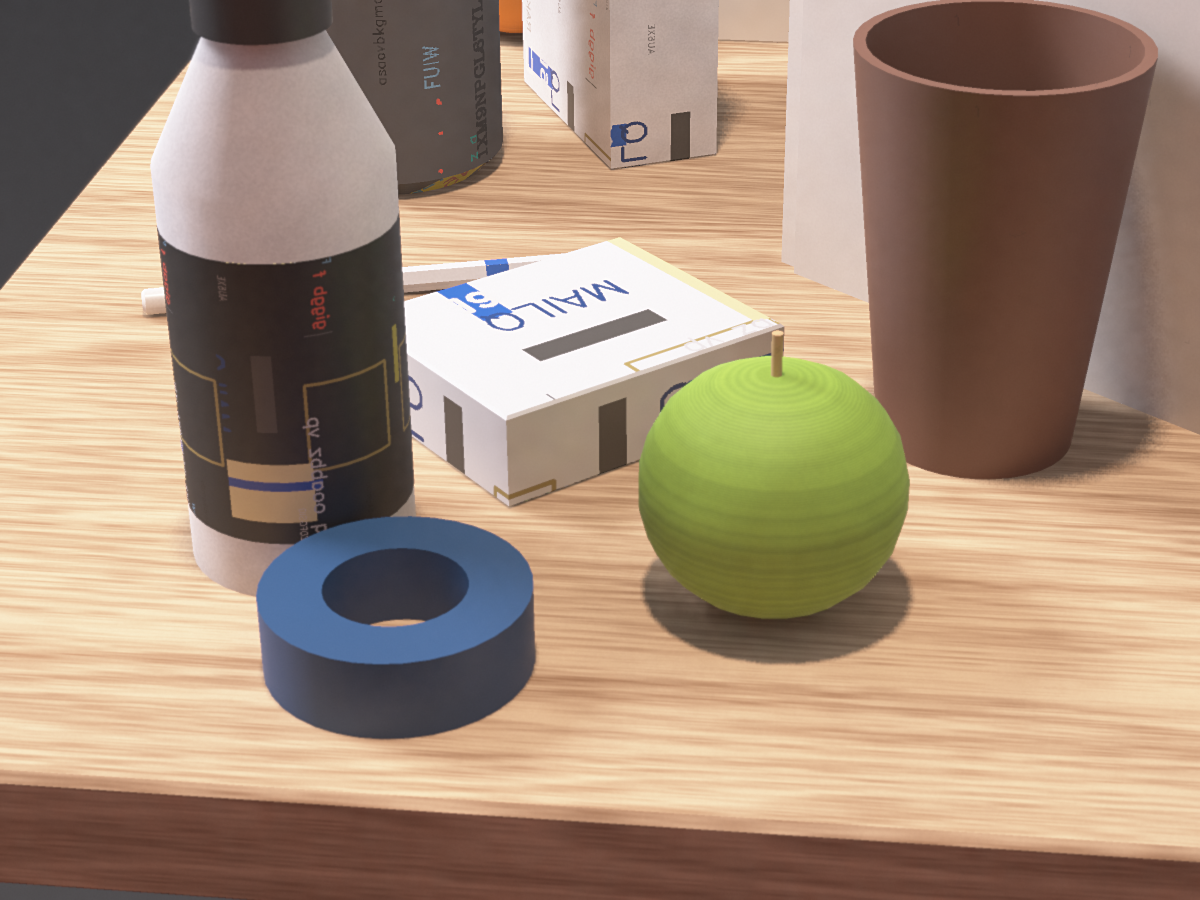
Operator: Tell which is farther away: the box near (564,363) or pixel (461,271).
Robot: pixel (461,271)
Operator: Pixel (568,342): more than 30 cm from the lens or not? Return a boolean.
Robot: True
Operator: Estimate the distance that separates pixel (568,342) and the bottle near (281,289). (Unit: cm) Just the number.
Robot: 11.4
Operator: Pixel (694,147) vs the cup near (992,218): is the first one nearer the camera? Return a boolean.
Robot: False
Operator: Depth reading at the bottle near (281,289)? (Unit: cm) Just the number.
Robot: 48.6
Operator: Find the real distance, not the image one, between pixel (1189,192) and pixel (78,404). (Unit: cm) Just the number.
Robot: 29.6
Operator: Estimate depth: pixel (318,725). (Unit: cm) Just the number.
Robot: 47.9
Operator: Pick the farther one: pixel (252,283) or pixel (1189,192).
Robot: pixel (1189,192)
